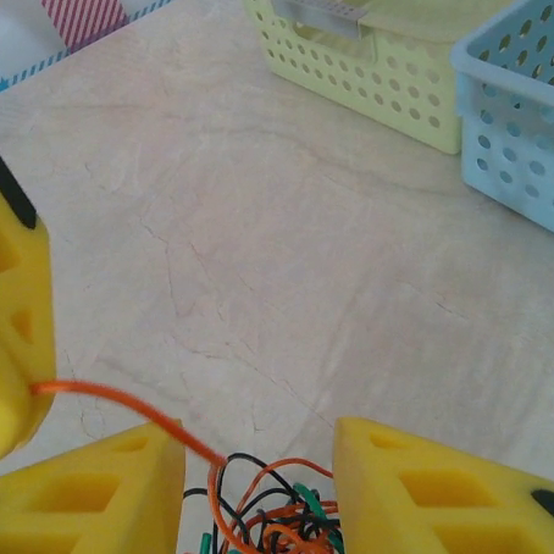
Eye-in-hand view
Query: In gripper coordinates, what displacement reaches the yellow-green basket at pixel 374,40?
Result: Shift 6.7 cm right, 6.6 cm up and 22.8 cm forward.
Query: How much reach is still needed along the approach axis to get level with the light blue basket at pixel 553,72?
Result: Around 22.0 cm forward.
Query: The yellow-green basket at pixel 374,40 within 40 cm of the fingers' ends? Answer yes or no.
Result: Yes.
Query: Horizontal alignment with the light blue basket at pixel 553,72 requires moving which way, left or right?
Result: My answer: right.
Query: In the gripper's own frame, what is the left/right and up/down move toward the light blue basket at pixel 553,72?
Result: The in-plane displacement from the gripper axis to the light blue basket at pixel 553,72 amounts to 16.8 cm right and 5.0 cm up.
